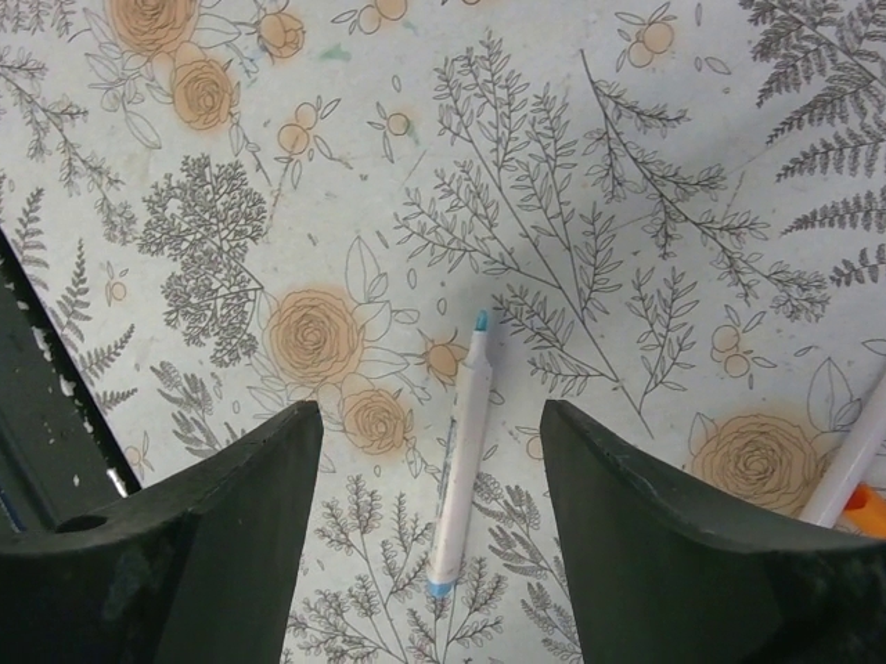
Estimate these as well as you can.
[request] Which way, left or right in the image, would the blue cap located at (438, 588) be shoved if the orange cap located at (870, 512) were pushed straight into it?
[reply] Left
[request] Suppose a coordinate system puts the orange cap located at (870, 512) at a higher x than the blue cap located at (438, 588). Toward which image side, right or left, does x increase?
[reply] Right
